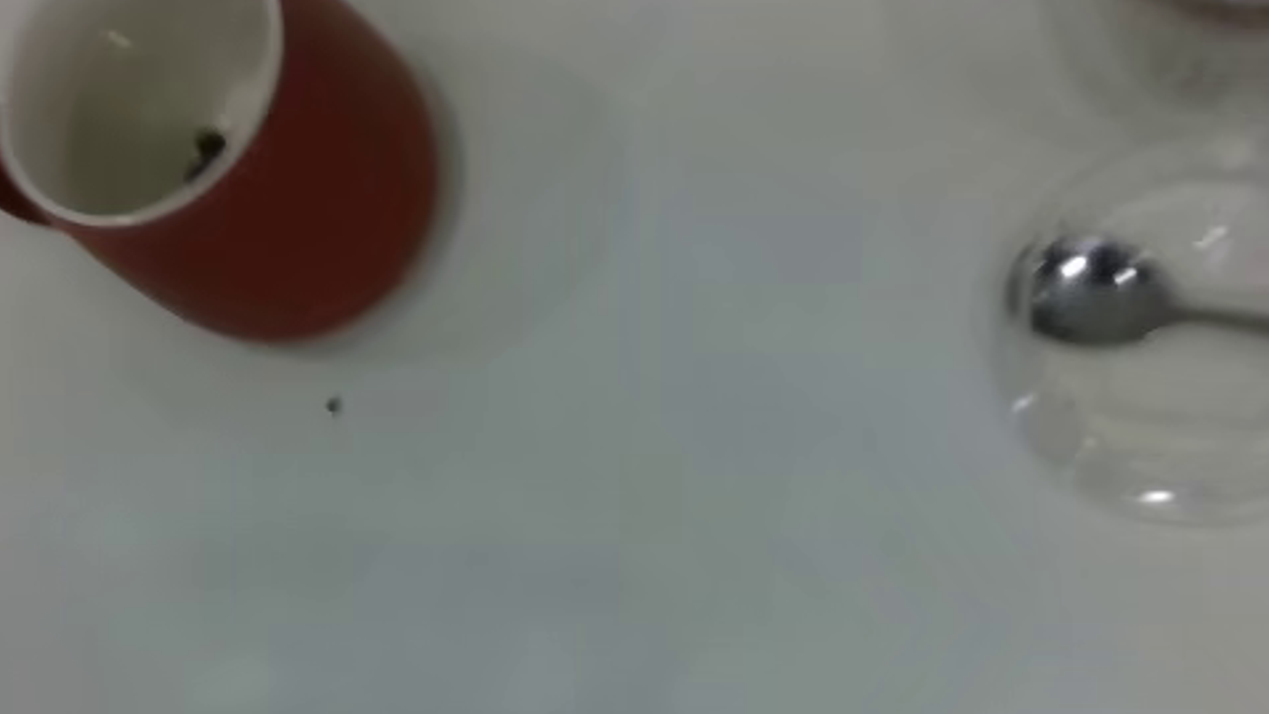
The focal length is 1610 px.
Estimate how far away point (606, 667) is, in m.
0.415
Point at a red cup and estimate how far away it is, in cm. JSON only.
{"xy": [208, 118], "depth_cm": 44.0}
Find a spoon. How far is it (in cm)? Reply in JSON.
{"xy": [1087, 290], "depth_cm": 38.9}
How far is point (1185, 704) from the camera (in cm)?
36.4
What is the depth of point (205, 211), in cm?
37.7
